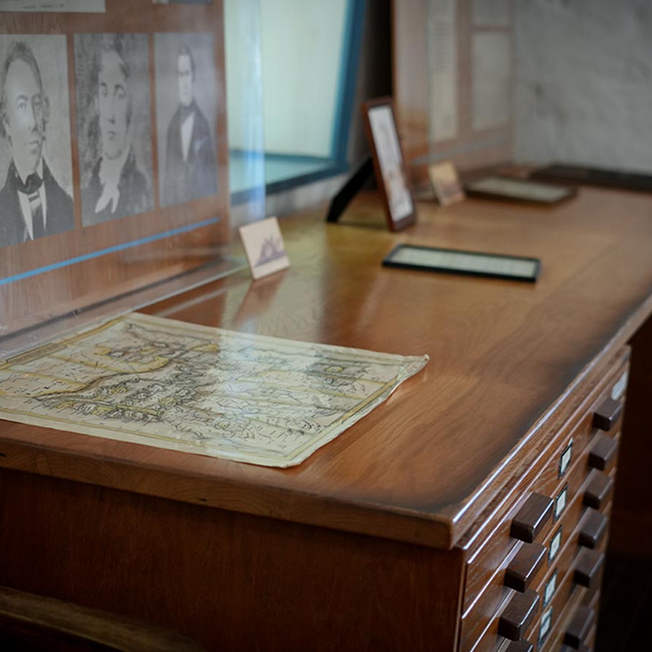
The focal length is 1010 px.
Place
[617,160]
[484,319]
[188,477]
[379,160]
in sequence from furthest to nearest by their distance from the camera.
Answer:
1. [617,160]
2. [379,160]
3. [484,319]
4. [188,477]

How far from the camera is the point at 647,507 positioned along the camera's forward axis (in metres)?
3.03

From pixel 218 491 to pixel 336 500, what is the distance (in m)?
0.14

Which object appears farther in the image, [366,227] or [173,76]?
[366,227]

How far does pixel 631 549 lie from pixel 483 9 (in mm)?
1836

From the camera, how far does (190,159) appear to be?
1.87 meters

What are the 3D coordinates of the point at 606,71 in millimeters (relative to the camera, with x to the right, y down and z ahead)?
(1062, -962, 3819)

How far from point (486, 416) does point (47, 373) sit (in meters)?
0.60

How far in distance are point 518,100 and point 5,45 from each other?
9.61 ft

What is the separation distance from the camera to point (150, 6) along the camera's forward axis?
1.71 metres

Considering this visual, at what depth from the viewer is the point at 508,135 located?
12.4 feet

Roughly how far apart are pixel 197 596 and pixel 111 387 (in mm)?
309

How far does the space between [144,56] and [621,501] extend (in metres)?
2.07

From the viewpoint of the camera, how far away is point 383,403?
1346 millimetres

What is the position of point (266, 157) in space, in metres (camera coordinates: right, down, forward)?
(-0.15, -0.43, 2.59)

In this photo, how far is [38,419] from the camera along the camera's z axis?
4.04 feet

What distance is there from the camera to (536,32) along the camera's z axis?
3.93 metres

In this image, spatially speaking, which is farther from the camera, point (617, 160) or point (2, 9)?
point (617, 160)

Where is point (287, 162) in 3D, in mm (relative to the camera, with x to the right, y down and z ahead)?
(-101, -430, 2654)

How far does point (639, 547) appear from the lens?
3.06 metres

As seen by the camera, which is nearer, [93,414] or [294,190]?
[93,414]

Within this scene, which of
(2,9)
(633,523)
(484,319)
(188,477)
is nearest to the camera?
(188,477)

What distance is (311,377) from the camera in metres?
1.42
